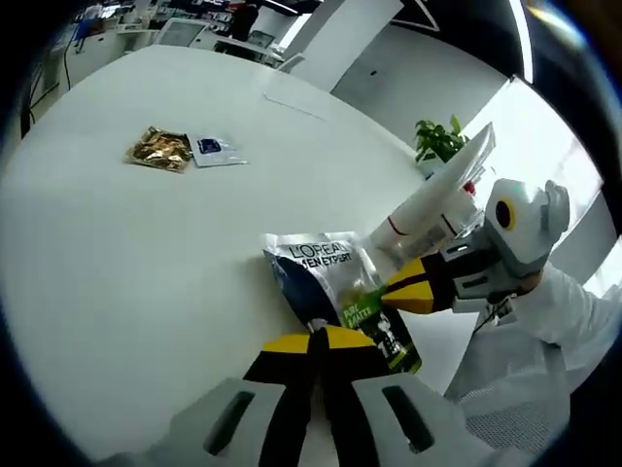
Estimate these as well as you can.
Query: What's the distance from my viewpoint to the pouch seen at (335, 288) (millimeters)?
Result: 146 mm
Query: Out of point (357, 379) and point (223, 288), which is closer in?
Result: Point (357, 379)
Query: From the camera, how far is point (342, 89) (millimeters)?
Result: 2977 mm
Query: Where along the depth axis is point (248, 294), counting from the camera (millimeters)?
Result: 122 mm
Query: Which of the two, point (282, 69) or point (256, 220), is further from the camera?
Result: Point (282, 69)
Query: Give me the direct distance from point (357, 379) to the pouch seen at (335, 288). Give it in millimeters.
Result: 90 mm
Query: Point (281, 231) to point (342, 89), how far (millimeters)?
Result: 3807 mm
